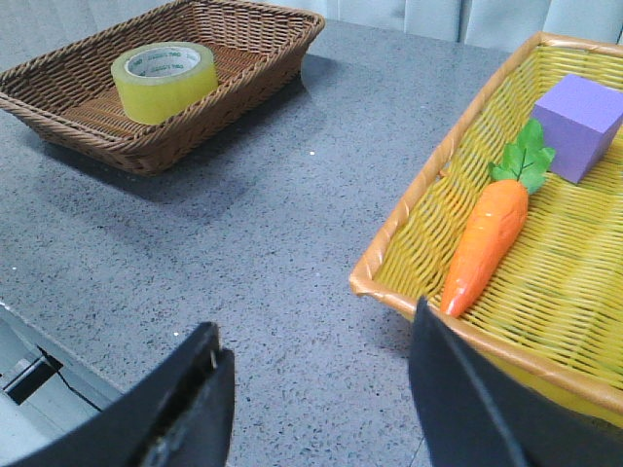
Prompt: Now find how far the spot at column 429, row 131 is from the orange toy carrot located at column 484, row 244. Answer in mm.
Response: 216 millimetres

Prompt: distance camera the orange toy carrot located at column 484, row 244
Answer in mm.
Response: 343 millimetres

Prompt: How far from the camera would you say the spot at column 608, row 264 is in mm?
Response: 363 millimetres

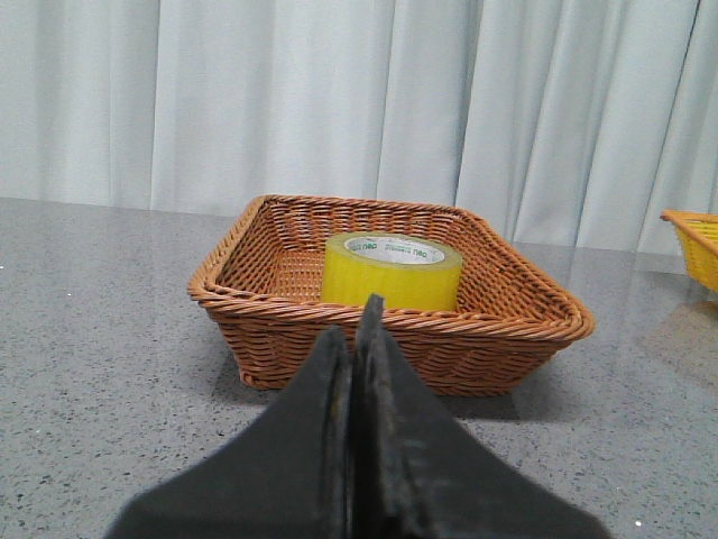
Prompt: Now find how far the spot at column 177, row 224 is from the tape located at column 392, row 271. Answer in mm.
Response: 437 millimetres

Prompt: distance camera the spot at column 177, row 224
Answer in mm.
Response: 736 millimetres

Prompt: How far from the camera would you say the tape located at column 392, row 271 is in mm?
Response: 393 millimetres

